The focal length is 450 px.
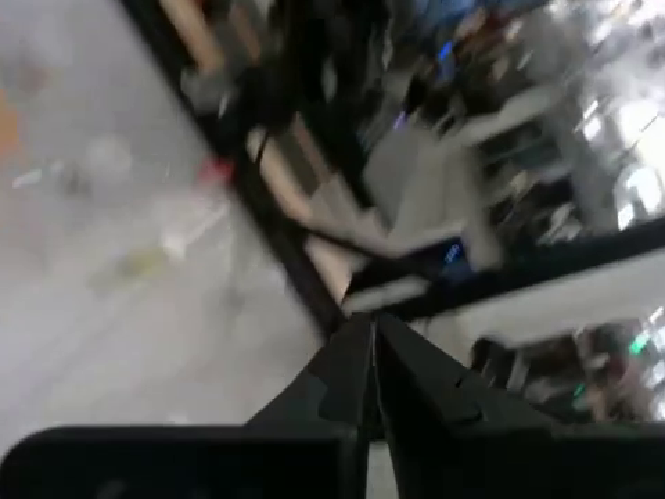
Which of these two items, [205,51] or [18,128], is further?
[205,51]

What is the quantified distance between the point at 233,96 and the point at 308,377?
24.47 inches

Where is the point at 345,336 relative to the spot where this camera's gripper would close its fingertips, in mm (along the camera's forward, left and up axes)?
(-18, 8, 3)

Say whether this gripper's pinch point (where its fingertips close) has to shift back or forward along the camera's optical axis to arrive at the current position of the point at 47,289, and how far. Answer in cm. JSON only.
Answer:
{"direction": "forward", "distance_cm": 26.2}

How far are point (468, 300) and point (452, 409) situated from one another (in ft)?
1.790

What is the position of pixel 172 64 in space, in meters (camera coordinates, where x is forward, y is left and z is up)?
(0.604, 0.215, 0.249)

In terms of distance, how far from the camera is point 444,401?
0.064m

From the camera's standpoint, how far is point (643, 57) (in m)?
3.167

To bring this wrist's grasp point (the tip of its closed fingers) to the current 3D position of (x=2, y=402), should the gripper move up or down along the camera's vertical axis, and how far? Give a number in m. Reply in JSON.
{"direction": "down", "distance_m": 0.088}

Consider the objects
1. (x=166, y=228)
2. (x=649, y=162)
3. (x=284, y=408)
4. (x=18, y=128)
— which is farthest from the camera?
(x=649, y=162)

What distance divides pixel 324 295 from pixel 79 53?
47.6 cm

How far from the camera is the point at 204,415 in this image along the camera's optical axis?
0.470 metres

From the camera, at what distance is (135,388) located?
41.1 cm

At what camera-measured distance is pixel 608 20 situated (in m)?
3.192

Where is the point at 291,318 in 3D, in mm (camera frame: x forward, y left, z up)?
(674, 61, -103)

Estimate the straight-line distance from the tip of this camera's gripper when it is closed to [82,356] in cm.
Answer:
35.4

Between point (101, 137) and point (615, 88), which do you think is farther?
point (615, 88)

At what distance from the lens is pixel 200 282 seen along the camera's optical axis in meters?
0.531

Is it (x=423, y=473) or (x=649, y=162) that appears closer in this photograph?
(x=423, y=473)

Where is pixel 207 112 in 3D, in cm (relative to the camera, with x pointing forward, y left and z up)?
(62.9, 17.5, 19.1)

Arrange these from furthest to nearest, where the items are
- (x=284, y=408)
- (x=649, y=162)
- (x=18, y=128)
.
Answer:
(x=649, y=162) → (x=18, y=128) → (x=284, y=408)

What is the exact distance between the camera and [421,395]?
68mm

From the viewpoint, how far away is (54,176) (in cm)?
41.0

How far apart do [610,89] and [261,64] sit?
3545mm

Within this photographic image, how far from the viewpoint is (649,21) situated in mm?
3122

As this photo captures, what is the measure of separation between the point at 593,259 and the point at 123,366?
1.549ft

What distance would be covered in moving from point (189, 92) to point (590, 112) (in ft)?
11.711
